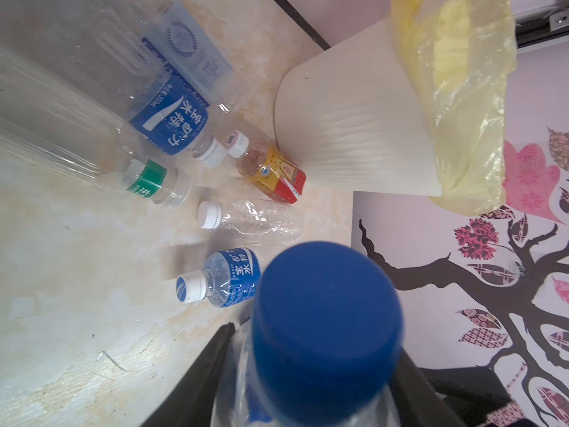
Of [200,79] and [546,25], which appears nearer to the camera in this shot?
[200,79]

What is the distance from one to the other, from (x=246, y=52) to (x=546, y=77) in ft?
1.918

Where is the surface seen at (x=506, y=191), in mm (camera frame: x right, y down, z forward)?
(470, -43, 470)

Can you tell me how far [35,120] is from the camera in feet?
0.564

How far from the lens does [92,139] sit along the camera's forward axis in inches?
7.62

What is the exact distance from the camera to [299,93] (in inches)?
14.22

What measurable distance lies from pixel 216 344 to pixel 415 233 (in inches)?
24.57

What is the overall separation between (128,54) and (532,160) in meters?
0.677

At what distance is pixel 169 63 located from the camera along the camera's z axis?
0.763 ft

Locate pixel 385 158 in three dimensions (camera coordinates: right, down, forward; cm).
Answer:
(13.0, -6.6, 29.4)

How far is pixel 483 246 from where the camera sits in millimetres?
497

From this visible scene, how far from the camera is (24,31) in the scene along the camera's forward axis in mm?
198

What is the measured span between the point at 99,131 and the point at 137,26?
0.097 m

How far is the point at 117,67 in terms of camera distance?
198 mm

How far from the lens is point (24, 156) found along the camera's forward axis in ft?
0.585

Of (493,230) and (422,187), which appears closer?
(422,187)

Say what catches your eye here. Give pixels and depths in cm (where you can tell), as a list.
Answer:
- bottles (168, 122): 22.5 cm
- blue-capped bottle (326, 333)
